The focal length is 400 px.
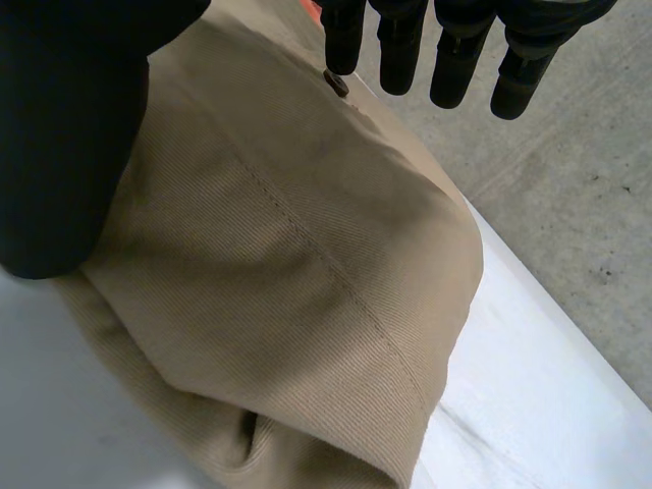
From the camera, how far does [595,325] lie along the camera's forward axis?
0.553 meters

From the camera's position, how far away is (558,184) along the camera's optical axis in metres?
0.592

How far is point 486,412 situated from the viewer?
188mm

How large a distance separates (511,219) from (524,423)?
480 mm

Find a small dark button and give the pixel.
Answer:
[336, 84]

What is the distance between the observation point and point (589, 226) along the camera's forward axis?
1.856ft

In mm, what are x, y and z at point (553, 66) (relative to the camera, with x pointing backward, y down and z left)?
(-606, -266, -352)

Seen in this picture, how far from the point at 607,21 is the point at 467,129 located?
232 millimetres

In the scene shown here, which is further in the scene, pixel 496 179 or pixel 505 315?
pixel 496 179

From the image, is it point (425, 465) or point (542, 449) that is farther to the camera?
point (542, 449)

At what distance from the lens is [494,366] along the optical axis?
233 millimetres

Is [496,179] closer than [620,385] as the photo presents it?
No

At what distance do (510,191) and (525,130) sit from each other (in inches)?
3.78

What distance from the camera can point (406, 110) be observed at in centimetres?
75.0

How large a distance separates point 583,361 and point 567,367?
0.294 ft

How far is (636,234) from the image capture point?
0.533m

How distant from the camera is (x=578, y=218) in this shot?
57.4 cm

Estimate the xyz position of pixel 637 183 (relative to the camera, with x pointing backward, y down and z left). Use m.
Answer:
(-0.536, -0.077, -0.425)
